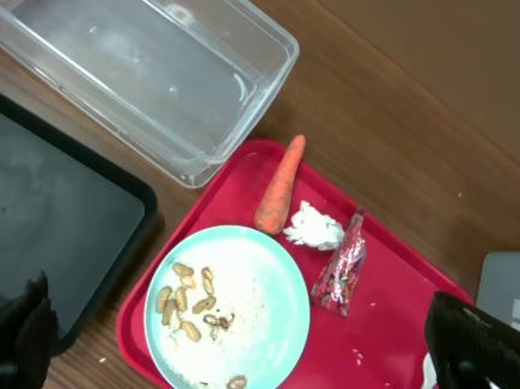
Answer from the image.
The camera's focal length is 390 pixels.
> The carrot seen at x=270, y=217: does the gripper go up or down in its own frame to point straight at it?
It's down.
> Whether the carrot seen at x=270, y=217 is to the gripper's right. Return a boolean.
true
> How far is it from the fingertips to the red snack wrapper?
I estimate 41.6cm.
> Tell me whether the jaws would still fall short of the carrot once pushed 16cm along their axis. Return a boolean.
true
